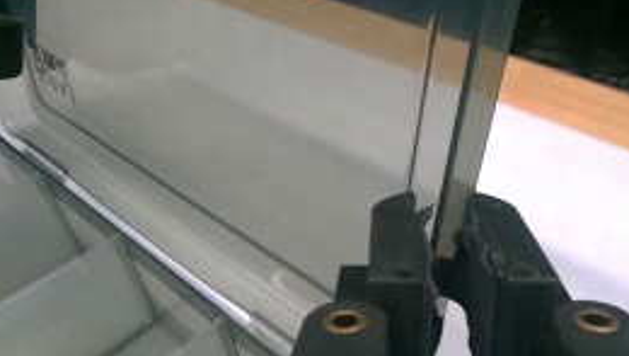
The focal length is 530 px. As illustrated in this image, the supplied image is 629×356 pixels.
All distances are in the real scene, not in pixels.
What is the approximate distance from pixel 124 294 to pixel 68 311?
17 mm

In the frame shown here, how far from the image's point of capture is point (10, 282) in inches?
7.93

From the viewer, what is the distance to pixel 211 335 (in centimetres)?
13.2

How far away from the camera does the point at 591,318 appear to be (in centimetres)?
6.5

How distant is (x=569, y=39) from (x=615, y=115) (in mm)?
1484

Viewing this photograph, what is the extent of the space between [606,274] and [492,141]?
0.095 meters

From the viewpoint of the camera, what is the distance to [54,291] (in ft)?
0.512

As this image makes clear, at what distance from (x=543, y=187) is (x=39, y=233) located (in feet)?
0.670

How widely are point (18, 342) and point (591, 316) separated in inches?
5.89

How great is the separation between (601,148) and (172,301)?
21.2 centimetres

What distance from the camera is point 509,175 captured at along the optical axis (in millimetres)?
240

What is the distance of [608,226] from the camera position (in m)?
0.208

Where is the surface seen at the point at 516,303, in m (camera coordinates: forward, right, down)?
(0.072, 0.029, 0.018)

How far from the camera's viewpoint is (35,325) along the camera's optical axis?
6.15 inches

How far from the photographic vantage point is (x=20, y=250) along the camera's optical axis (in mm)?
199

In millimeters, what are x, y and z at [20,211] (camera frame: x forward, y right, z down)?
(194, -98, 12)

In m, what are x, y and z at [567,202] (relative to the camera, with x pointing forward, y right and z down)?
(0.222, 0.113, 0.011)

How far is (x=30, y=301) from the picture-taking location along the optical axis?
152mm
